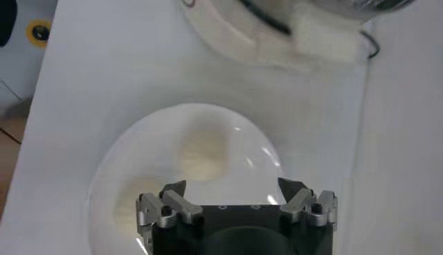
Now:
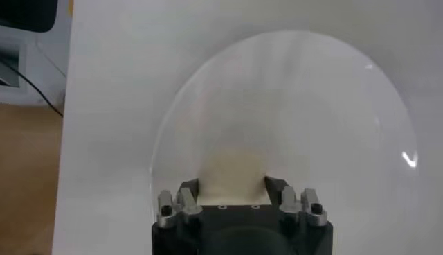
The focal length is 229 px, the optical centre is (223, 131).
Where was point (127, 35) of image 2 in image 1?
[81, 94]
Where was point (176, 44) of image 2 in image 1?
[118, 102]
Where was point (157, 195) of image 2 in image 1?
[91, 213]
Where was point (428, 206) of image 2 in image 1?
hidden
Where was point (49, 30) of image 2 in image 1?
[3, 46]
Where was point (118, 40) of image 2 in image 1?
[74, 96]
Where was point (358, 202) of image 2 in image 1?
hidden
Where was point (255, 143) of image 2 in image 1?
[171, 177]
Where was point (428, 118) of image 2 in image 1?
[297, 165]
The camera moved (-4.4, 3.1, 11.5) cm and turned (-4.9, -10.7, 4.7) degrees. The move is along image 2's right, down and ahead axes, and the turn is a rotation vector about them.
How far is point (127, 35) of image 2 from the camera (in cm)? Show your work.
Same point in image 1: (81, 94)
Lens distortion: small
With the camera's turn undone = (81, 94) rotated by (4.9, 10.7, -4.7) degrees = (130, 87)
Disparity in y = 87 − 35 = 52 px
Pixels from centre = 87 − 131 = -44 px
Depth = (focal length × move down − pixels from centre × move ahead) / disparity = (229 × 3.1 − (-44) × 11.5) / 52 = (709.9 − (-506)) / 52 = 1215.9 / 52 = 23.4 cm
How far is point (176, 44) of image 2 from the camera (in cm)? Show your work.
Same point in image 1: (118, 102)
Lens distortion: small
With the camera's turn undone = (118, 102) rotated by (4.9, 10.7, -4.7) degrees = (163, 91)
Disparity in y = 91 − 44 = 47 px
Pixels from centre = 91 − 131 = -40 px
Depth = (focal length × move down − pixels from centre × move ahead) / disparity = (229 × 3.1 − (-40) × 11.5) / 47 = (709.9 − (-460)) / 47 = 1169.9 / 47 = 24.9 cm
